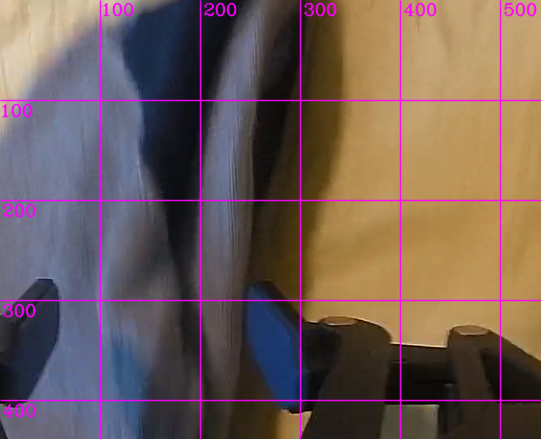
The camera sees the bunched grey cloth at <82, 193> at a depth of 25 cm.
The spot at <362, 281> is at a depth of 19 cm.
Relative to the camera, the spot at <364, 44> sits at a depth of 23 cm.
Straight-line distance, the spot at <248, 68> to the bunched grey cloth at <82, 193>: 10 cm.
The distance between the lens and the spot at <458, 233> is 17 cm.
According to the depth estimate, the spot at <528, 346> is 14 cm from the camera.
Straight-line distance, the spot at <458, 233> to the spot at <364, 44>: 10 cm.
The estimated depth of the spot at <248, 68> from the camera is 20 cm.
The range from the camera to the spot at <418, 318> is 17 cm.
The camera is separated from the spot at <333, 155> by 22 cm.
